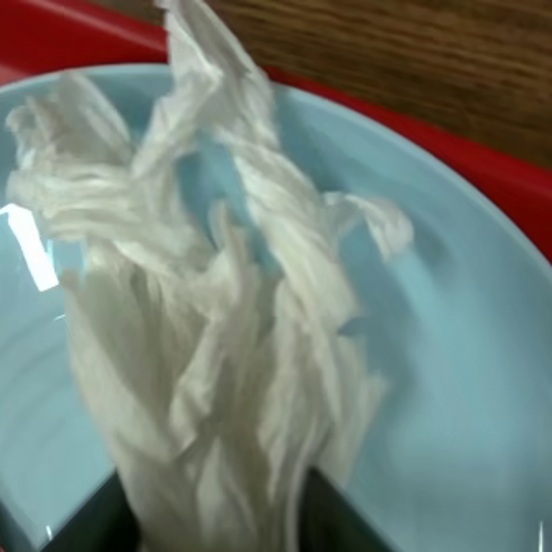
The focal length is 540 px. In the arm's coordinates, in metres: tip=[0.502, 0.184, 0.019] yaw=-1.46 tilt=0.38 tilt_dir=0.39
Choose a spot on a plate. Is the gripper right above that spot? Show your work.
Plate: at (503, 486)
Going straight down, the gripper lands at: (216, 491)
Gap right in the picture ~ 0.053 m
Gap up in the picture ~ -0.002 m
Picture right, in the arm's axes = (cos(yaw), sin(yaw)) = (cos(-1.46), sin(-1.46)) = (0.111, -0.994)
Picture up, in the arm's axes = (-sin(yaw), cos(yaw)) = (0.994, 0.111)
Move = gap right * picture right + gap up * picture up = 0.053 * (0.111, -0.994) + (-0.002) * (0.994, 0.111) = (0.004, -0.053) m
New position = tip + move = (0.502, 0.184) + (0.004, -0.053) = (0.506, 0.131) m
Length of the move = sqrt(0.004**2 + (-0.053)**2) = 0.053 m
Lined up (within 0.02 m)? 0.053 >= 0.02, so no
